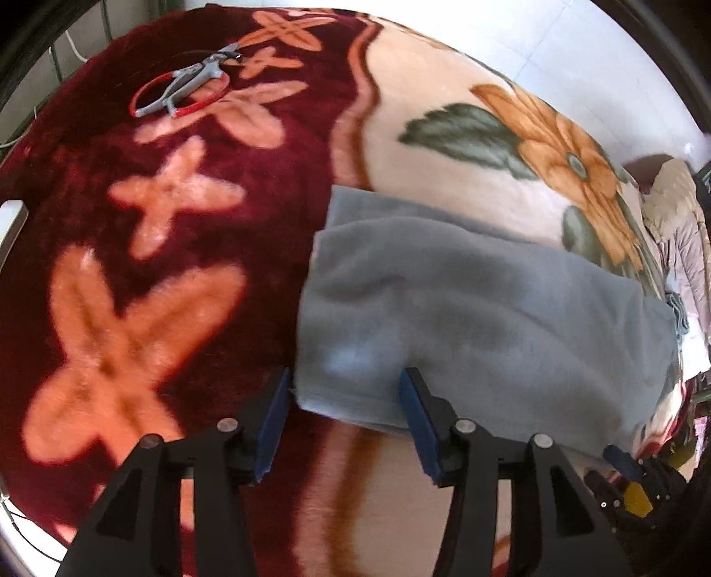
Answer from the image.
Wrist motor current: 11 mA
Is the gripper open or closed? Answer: Open
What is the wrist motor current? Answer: 11 mA
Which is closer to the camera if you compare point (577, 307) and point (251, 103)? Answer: point (577, 307)
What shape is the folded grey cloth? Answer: Roughly rectangular
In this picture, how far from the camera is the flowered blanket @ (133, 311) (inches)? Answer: 4
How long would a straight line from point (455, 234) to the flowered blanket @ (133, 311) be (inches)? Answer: 7
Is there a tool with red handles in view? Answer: Yes, there is a tool with red and grey handles.
